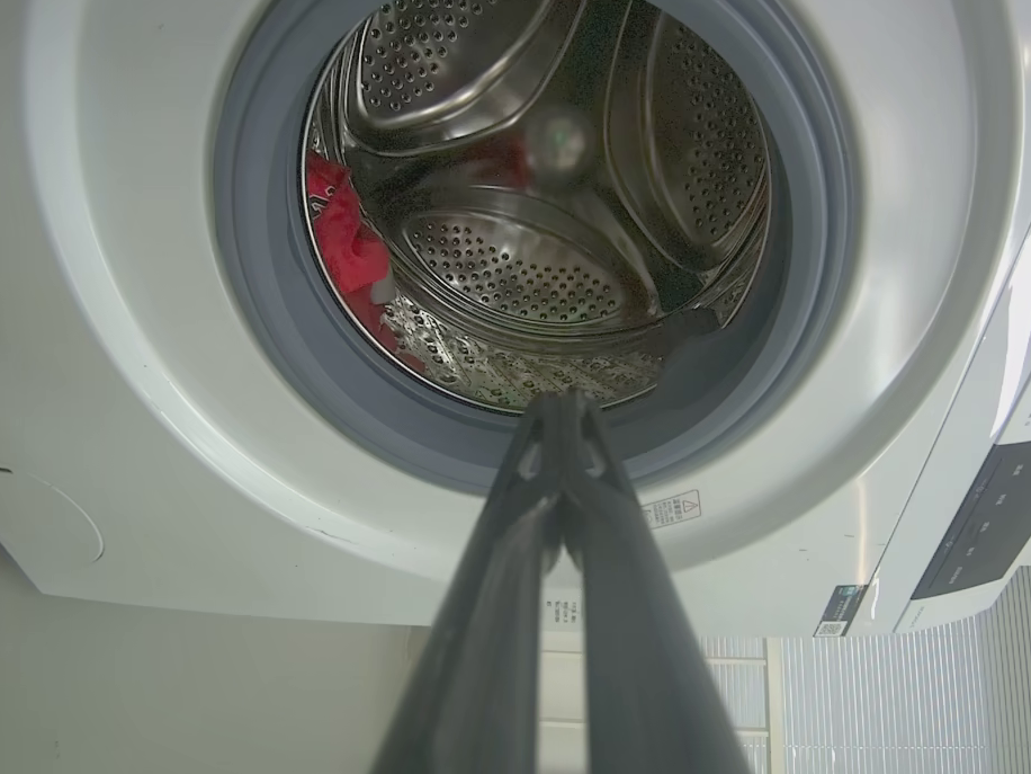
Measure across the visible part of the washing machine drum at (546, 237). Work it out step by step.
Actual size ≈ 33.8 cm
Edge pixels: (217, 237), (849, 237)
Size in pixels = 849 − 217 = 632 px
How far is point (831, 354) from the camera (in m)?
0.322
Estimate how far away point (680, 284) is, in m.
0.729
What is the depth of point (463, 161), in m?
0.660
